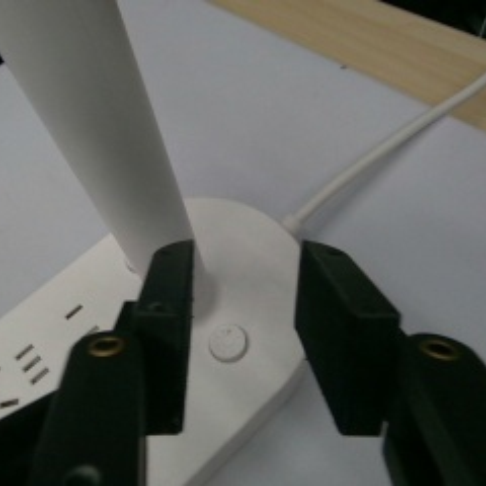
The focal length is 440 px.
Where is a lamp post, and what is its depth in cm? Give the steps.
Position in the image: (98, 122)
Opposite edges: (53, 139), (143, 84)
Size in pixels = sqrt((143 - 53)**2 + (139 - 84)**2) = 105 px
Actual size ~ 2.2 cm
Distance = focal length * actual size / size in pixels = 440 * 2.2 / 105 = 9.2 cm
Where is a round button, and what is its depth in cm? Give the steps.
Position in the image: (229, 341)
Opposite edges: (209, 343), (248, 343)
Size in pixels = 248 - 209 = 39 px
Actual size ~ 1.4 cm
Distance = focal length * actual size / size in pixels = 440 * 1.4 / 39 = 15.8 cm
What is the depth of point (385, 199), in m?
0.219
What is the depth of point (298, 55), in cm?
28.6
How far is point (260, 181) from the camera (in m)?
0.238
